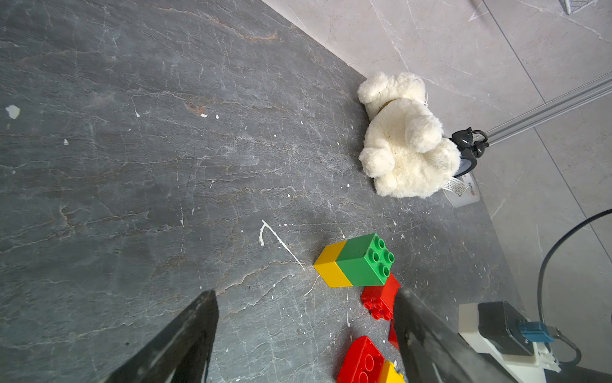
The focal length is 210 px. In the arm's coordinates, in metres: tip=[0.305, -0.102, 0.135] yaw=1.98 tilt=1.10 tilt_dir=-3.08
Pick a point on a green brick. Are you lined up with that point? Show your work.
Green brick: at (366, 259)
Going straight down, the gripper lands at: (226, 309)
Gap right in the picture ~ 0.096 m
Gap up in the picture ~ 0.036 m
Picture right, in the arm's axes = (cos(yaw), sin(yaw)) = (cos(1.98), sin(1.98)) = (-0.398, 0.917)
Picture up, in the arm's axes = (-sin(yaw), cos(yaw)) = (-0.917, -0.398)
Move = gap right * picture right + gap up * picture up = 0.096 * (-0.398, 0.917) + 0.036 * (-0.917, -0.398) = (-0.071, 0.074) m
New position = tip + move = (0.305, -0.102) + (-0.071, 0.074) = (0.234, -0.028) m
Length of the move = sqrt((-0.071)**2 + 0.074**2) = 0.103 m
Lined up (within 0.02 m)? 0.103 >= 0.02, so no
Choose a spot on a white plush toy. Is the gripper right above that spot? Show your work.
White plush toy: at (409, 158)
Going straight down, the gripper lands at: (226, 309)
Gap right in the picture ~ 0.234 m
Gap up in the picture ~ 0.197 m
Picture right, in the arm's axes = (cos(yaw), sin(yaw)) = (cos(1.98), sin(1.98)) = (-0.398, 0.917)
Picture up, in the arm's axes = (-sin(yaw), cos(yaw)) = (-0.917, -0.398)
Move = gap right * picture right + gap up * picture up = 0.234 * (-0.398, 0.917) + 0.197 * (-0.917, -0.398) = (-0.274, 0.136) m
New position = tip + move = (0.305, -0.102) + (-0.274, 0.136) = (0.031, 0.034) m
Length of the move = sqrt((-0.274)**2 + 0.136**2) = 0.306 m
Lined up (within 0.02 m)? 0.306 >= 0.02, so no
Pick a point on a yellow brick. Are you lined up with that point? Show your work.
Yellow brick: at (330, 272)
Going straight down, the gripper lands at: (226, 309)
Gap right in the picture ~ 0.100 m
Gap up in the picture ~ 0.034 m
Picture right, in the arm's axes = (cos(yaw), sin(yaw)) = (cos(1.98), sin(1.98)) = (-0.398, 0.917)
Picture up, in the arm's axes = (-sin(yaw), cos(yaw)) = (-0.917, -0.398)
Move = gap right * picture right + gap up * picture up = 0.100 * (-0.398, 0.917) + 0.034 * (-0.917, -0.398) = (-0.071, 0.078) m
New position = tip + move = (0.305, -0.102) + (-0.071, 0.078) = (0.234, -0.024) m
Length of the move = sqrt((-0.071)**2 + 0.078**2) = 0.105 m
Lined up (within 0.02 m)? 0.105 >= 0.02, so no
